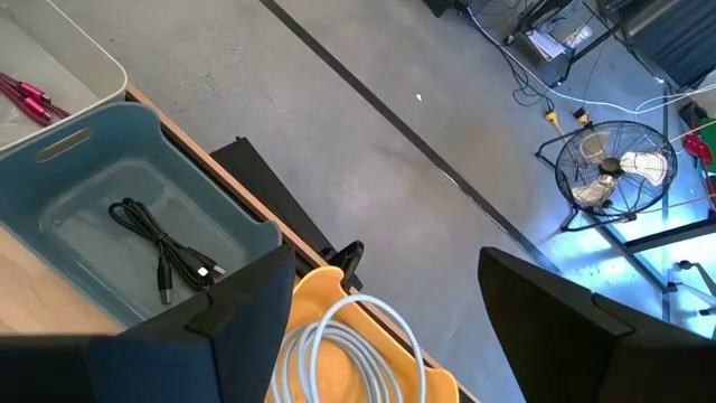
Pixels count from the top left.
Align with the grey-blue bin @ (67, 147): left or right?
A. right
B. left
B
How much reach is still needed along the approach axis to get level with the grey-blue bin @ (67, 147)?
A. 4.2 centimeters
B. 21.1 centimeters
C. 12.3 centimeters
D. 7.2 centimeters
B
